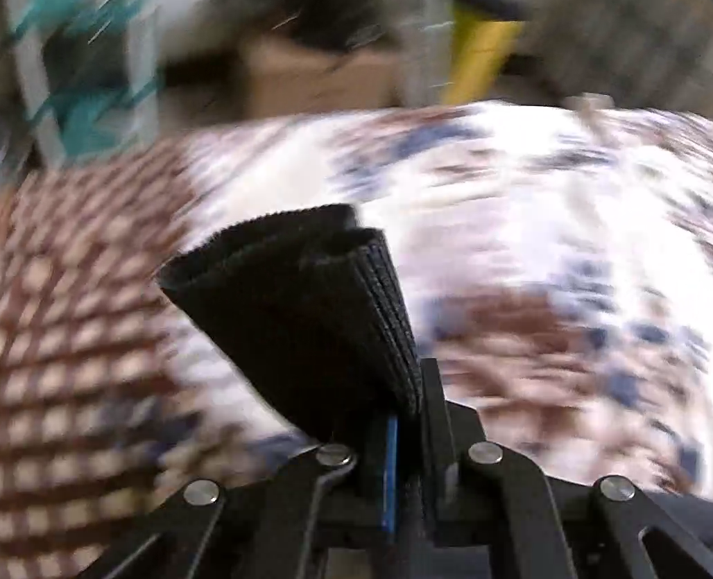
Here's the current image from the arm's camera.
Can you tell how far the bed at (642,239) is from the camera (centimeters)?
40.0 centimeters
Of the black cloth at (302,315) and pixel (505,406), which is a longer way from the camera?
pixel (505,406)
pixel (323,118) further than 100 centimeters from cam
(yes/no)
no
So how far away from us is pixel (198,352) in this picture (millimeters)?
244 millimeters
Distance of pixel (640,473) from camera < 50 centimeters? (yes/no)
yes
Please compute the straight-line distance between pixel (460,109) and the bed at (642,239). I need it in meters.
0.277 meters
